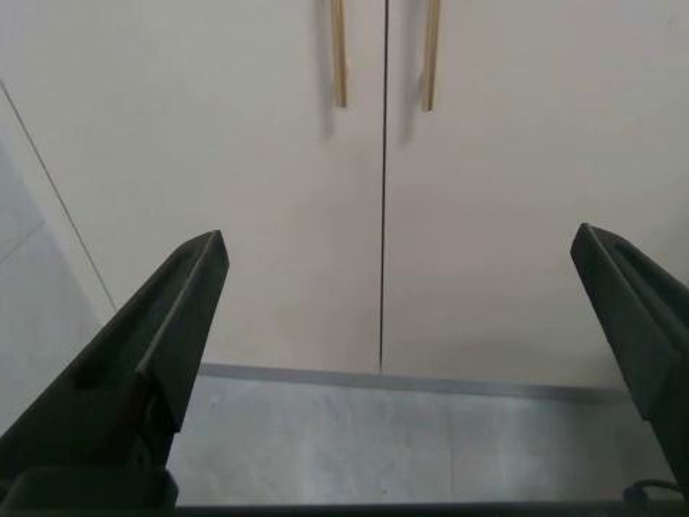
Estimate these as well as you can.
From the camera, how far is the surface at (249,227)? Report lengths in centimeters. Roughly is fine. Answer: 57 centimeters
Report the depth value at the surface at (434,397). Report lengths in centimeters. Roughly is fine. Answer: 81 centimeters
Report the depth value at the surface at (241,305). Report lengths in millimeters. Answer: 658 millimeters
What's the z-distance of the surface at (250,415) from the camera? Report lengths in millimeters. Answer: 805 millimeters
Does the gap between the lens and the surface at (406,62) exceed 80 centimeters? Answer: nope
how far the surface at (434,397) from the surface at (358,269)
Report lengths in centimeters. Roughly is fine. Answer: 35 centimeters
